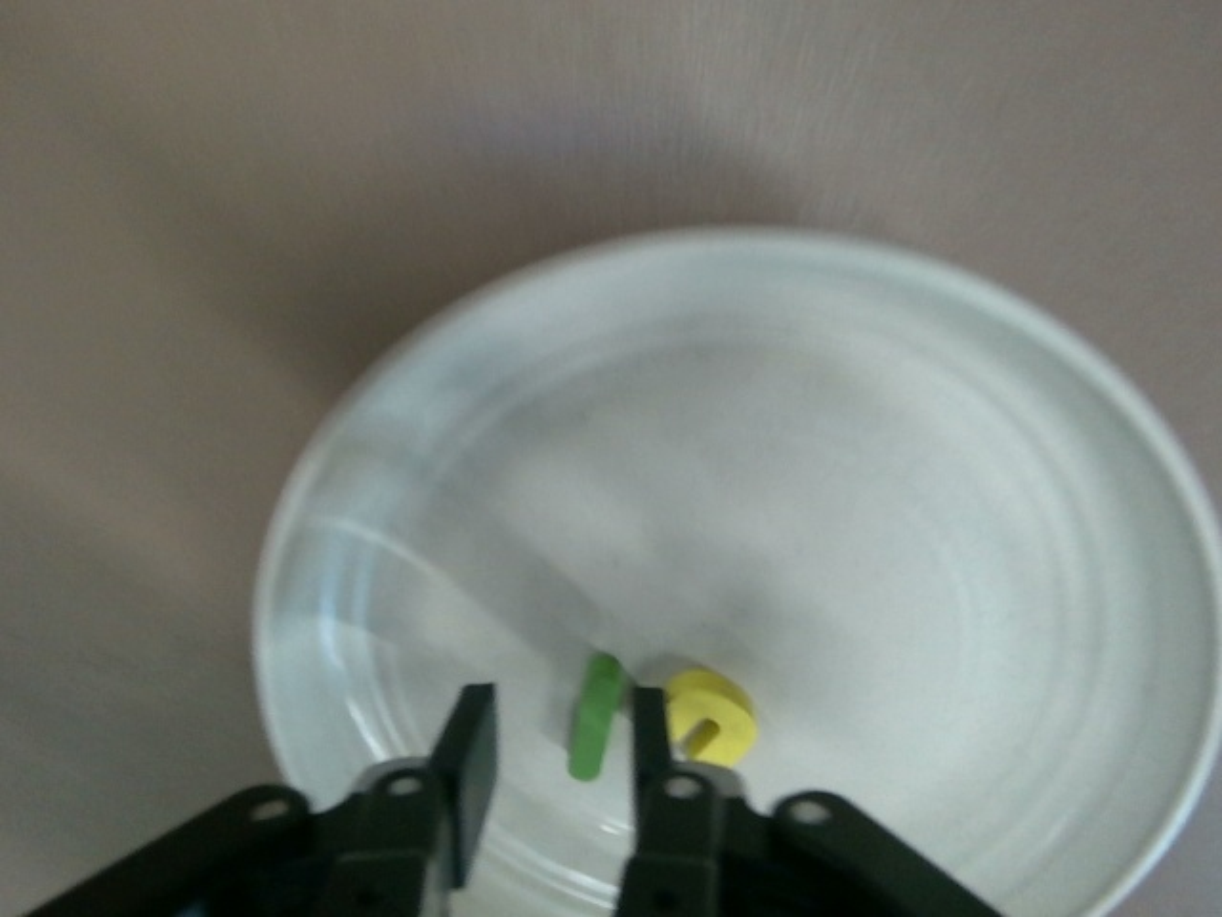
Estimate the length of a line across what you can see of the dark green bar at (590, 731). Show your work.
Actual size ≈ 3.2 cm
Opposite edges: (576, 779), (612, 656)
Apparent size = √((612 − 576)² + (779 − 656)²) = 128 px
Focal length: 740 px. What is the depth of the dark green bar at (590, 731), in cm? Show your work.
Depth = focal length × actual size ÷ apparent size = 740 × 3.2 ÷ 128 = 18.5 cm
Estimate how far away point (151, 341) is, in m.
0.162
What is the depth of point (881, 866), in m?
0.098
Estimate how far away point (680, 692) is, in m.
0.171
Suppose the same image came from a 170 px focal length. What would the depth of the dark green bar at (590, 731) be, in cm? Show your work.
Depth = focal length × actual size ÷ apparent size = 170 × 3.2 ÷ 128 = 4.2 cm
